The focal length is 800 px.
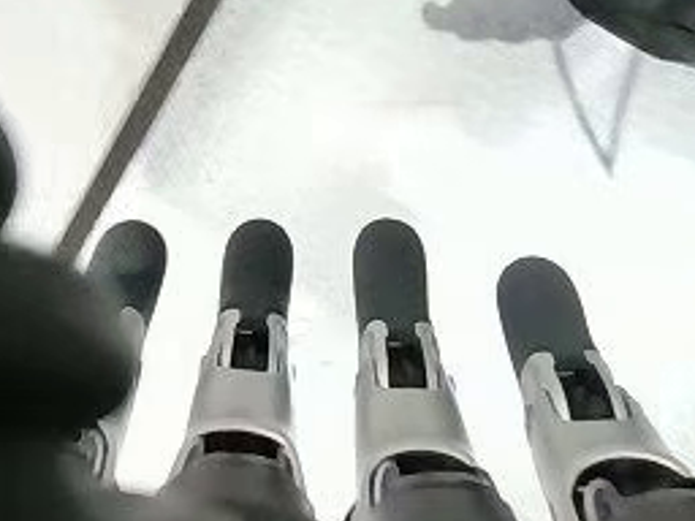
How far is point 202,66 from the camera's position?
584 millimetres

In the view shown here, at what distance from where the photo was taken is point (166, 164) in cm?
60.1

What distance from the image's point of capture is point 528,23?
54.6 cm

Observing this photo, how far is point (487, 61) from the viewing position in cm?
55.4

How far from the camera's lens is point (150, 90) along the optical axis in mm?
558

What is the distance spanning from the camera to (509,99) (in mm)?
557

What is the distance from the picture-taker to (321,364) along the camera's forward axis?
0.613m

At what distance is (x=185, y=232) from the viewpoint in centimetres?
60.8

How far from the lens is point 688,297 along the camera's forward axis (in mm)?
564

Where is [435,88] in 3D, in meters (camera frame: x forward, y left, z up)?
(0.562, -0.060, 0.119)
